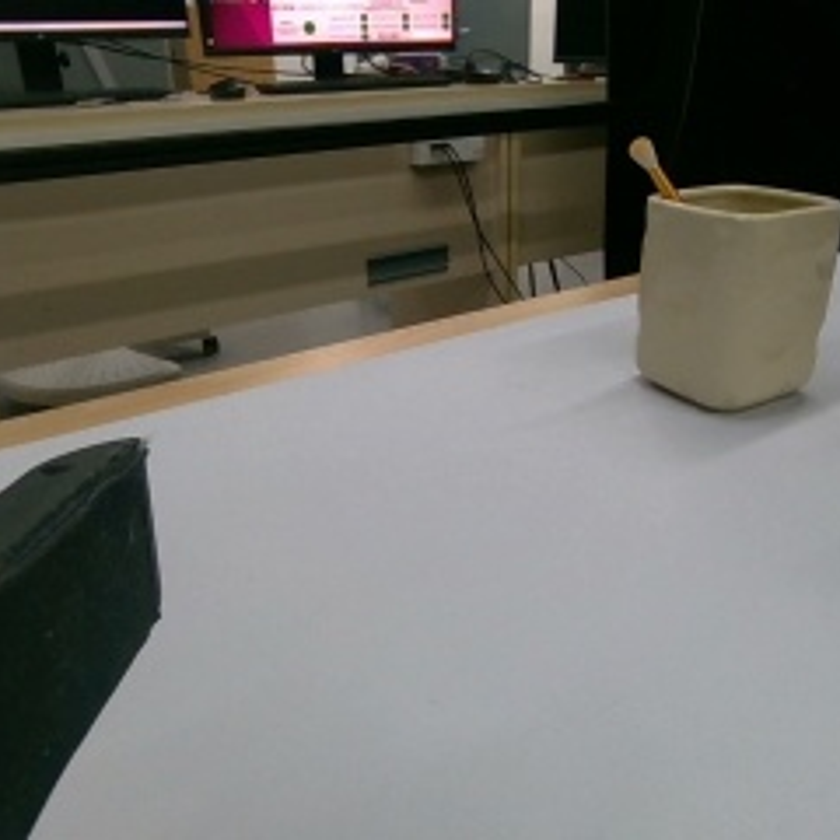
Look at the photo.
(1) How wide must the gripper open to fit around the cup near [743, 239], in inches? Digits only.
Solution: 3.7
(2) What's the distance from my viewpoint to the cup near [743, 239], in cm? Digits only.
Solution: 37.0
